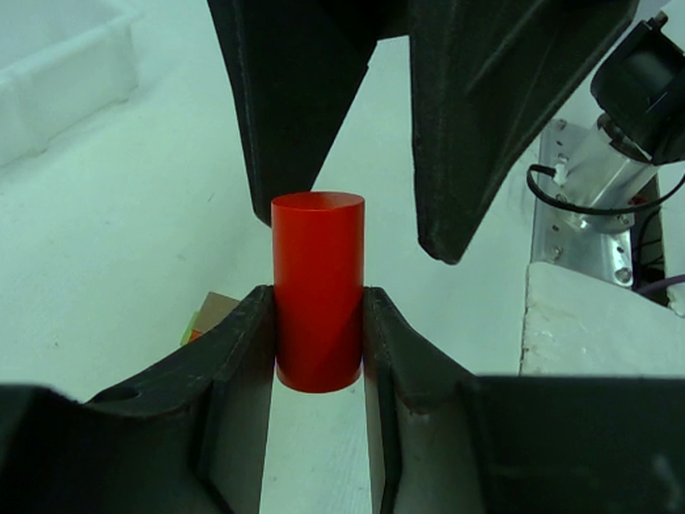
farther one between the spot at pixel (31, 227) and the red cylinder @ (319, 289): the spot at pixel (31, 227)
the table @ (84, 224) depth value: 398 millimeters
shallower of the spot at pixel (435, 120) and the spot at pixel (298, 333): the spot at pixel (435, 120)
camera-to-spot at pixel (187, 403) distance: 67 millimeters
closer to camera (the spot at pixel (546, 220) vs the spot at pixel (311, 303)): the spot at pixel (311, 303)
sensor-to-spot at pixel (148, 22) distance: 561 millimeters
